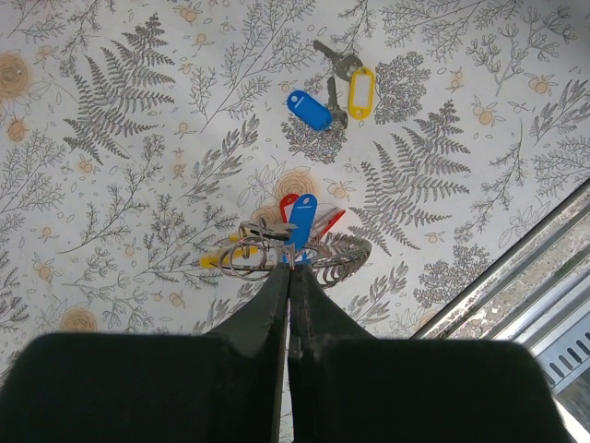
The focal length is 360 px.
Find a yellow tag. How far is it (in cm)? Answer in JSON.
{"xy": [361, 94], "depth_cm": 34.1}
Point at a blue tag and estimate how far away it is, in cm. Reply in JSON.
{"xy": [316, 115], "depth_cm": 34.0}
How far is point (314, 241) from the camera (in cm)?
34.3
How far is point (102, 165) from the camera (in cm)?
35.6
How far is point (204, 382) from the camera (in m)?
0.031
